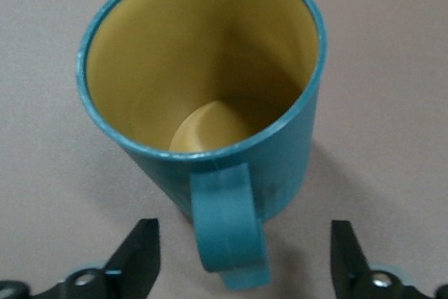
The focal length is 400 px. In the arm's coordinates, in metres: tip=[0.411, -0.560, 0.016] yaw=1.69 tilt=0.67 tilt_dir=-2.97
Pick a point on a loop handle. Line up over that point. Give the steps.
Loop handle: pixel (230, 225)
Going straight down, the gripper lands at: (244, 252)
Error right in the picture: about 0.002 m
Error up in the picture: about -0.005 m (as if seen from straight overhead; perspective puts the point's pixel above the landing spot)
Picture right, in the arm's axes = (cos(yaw), sin(yaw)) = (cos(1.69), sin(1.69)) = (-0.119, 0.993)
Picture up, in the arm's axes = (-sin(yaw), cos(yaw)) = (-0.993, -0.119)
Move = error right * picture right + error up * picture up = 0.002 * (-0.119, 0.993) + (-0.005) * (-0.993, -0.119) = (0.005, 0.003) m
Target = tip + move = (0.411, -0.560) + (0.005, 0.003) = (0.416, -0.557) m
Length of the move = sqrt(0.005^2 + 0.003^2) = 0.006 m
Lined up to begin with (within 0.02 m)? 0.006 < 0.02, so yes
